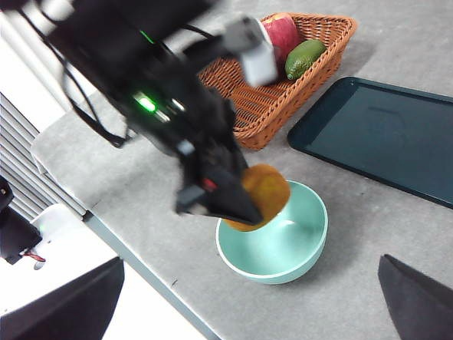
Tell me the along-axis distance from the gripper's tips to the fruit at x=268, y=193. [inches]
7.2 inches.
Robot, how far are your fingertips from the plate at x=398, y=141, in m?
About 0.384 metres from the plate at x=398, y=141.
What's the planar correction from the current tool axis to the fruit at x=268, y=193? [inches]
Go 0.6 inches to the right and 1.9 inches down.
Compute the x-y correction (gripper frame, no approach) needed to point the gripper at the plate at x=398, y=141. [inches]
To line the gripper up with the plate at x=398, y=141 in its own frame, it should move 7.5 inches to the right and 1.6 inches down.
